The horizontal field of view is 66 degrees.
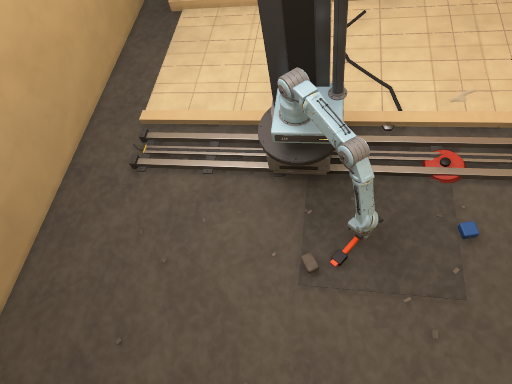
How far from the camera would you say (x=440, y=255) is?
5.923 feet

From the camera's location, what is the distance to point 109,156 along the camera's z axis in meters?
2.438

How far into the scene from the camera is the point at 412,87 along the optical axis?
2.339 metres

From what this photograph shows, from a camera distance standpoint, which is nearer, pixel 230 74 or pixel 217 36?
pixel 230 74

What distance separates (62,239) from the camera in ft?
7.124

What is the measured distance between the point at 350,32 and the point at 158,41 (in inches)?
55.79

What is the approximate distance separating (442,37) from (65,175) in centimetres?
253.9

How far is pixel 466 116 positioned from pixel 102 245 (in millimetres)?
2101

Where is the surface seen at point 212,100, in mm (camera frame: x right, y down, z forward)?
(-282, -593, 2533)

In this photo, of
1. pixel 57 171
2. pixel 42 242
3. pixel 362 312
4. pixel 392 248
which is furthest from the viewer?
pixel 57 171

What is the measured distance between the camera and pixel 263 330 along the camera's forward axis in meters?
1.759

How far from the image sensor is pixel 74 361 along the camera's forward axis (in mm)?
1813

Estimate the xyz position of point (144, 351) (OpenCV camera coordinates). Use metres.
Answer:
(-0.510, 0.730, 1.789)

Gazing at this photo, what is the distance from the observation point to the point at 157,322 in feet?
6.069

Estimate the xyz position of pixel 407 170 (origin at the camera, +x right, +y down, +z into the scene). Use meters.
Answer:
(0.785, -0.111, 2.025)

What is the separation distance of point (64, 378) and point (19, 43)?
1679 mm

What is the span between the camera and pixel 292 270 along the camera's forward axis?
1882 mm

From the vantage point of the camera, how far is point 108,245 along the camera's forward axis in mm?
2107

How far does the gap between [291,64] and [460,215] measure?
3.580 feet

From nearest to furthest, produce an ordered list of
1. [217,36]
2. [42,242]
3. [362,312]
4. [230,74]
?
1. [362,312]
2. [42,242]
3. [230,74]
4. [217,36]

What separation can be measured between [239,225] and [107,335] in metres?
0.821

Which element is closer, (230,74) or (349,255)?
(349,255)

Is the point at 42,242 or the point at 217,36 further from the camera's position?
the point at 217,36
